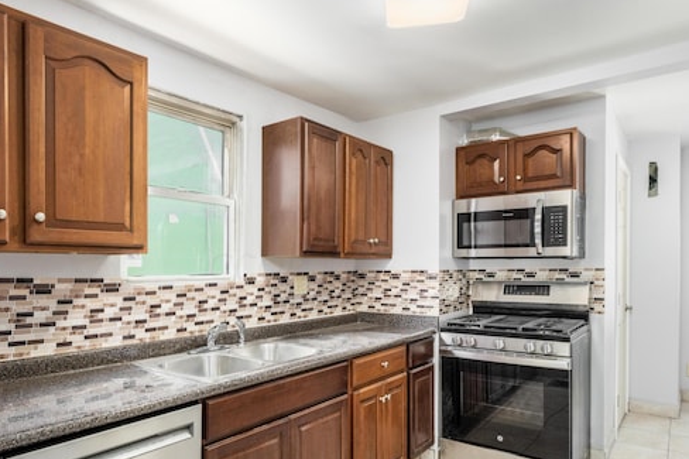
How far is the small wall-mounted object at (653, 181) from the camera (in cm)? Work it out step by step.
Endpoints: (652, 161), (652, 197)
Real size ≈ 30.5 cm
Size in pixels = 197 - 161 = 36 px
Focal length ≈ 480 px
Distance = focal length * real size / size in pixels = 480 * 30.5 / 36 = 406.7 cm
